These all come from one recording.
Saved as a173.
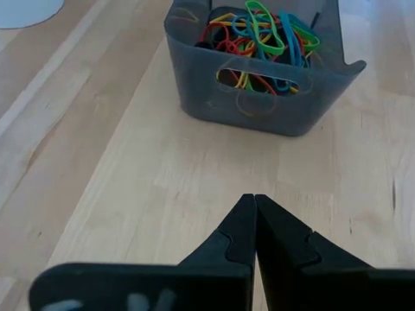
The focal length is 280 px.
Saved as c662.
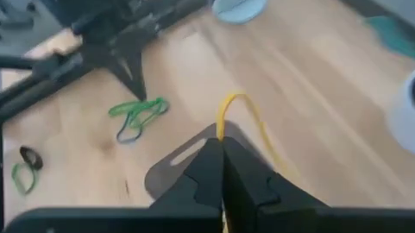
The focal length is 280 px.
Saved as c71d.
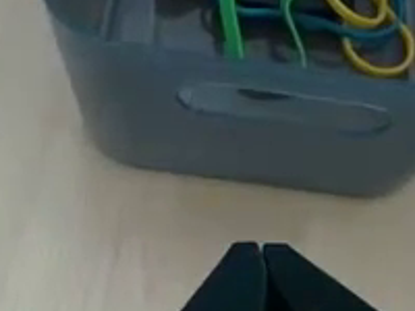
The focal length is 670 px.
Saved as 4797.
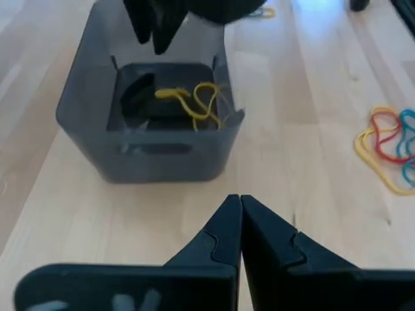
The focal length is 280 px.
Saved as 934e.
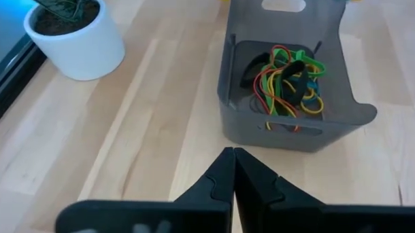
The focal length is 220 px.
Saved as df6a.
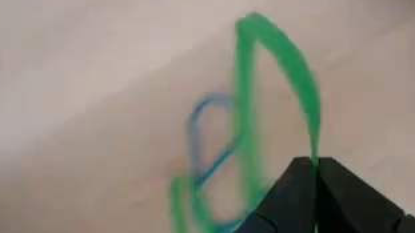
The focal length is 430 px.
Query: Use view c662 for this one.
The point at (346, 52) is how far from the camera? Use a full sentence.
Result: Along the camera's viewing axis, the point at (346, 52) is 46.1 cm out.
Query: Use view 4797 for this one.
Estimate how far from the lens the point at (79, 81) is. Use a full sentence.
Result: Measured from the camera, the point at (79, 81) is 24.2 cm away.
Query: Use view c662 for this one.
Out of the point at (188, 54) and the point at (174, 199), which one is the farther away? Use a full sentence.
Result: For the point at (188, 54) versus the point at (174, 199), the deeper object is the point at (188, 54).
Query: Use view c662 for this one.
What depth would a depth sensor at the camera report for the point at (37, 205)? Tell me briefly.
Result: The point at (37, 205) sits 46.0 cm from the camera.
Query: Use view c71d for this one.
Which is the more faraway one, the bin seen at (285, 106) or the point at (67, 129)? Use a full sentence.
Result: In terms of distance to the camera, between the bin seen at (285, 106) and the point at (67, 129) the larger belongs to the point at (67, 129).
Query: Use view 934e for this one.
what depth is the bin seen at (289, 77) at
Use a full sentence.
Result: In camera coordinates, the bin seen at (289, 77) has a depth of 27.5 cm.
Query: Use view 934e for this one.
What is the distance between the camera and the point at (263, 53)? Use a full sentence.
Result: The range from the camera to the point at (263, 53) is 30.0 cm.
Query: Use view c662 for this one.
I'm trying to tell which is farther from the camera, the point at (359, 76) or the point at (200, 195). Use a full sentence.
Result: In terms of distance to the camera, between the point at (359, 76) and the point at (200, 195) the larger belongs to the point at (359, 76).
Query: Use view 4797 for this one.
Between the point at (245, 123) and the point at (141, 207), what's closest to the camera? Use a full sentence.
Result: Of the point at (141, 207) and the point at (245, 123), the one nearer the lens is the point at (141, 207).
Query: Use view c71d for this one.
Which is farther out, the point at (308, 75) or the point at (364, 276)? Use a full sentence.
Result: Between the point at (308, 75) and the point at (364, 276), the object deeper in the scene is the point at (364, 276).
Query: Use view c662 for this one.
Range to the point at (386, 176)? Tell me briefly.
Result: The depth of the point at (386, 176) is 36.4 cm.
